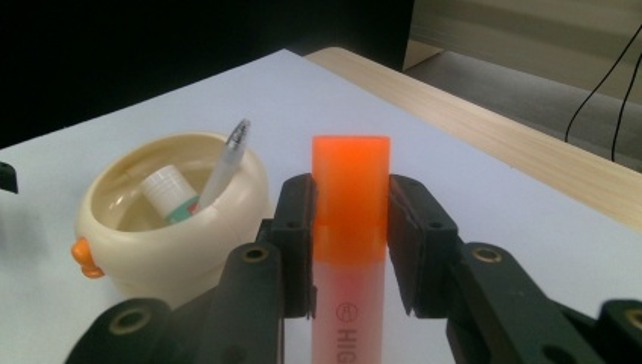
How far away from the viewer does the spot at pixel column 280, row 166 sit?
The depth is 13 in.

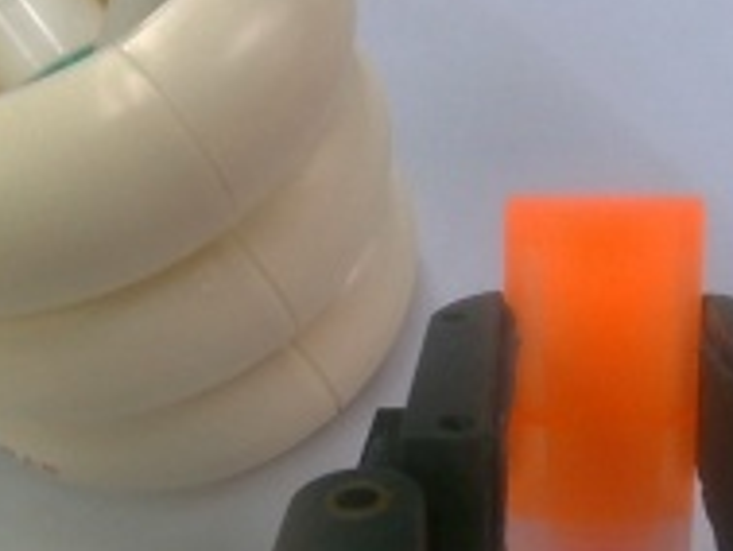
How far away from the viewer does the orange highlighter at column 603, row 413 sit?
The depth is 3 in.

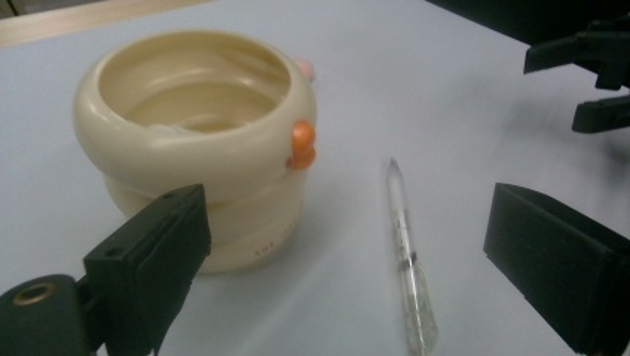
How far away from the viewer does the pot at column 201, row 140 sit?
The depth is 5 in.

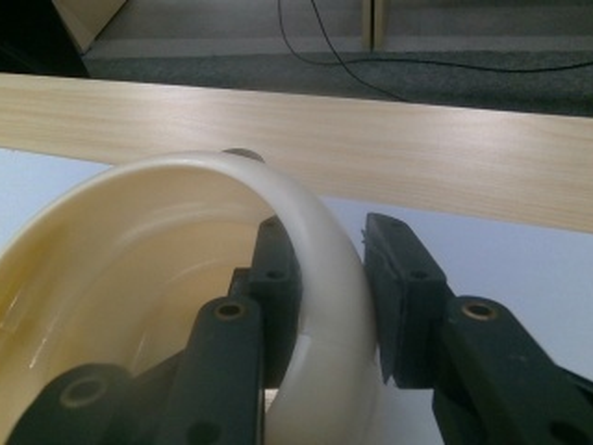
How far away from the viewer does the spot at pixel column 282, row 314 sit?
The depth is 3 in.

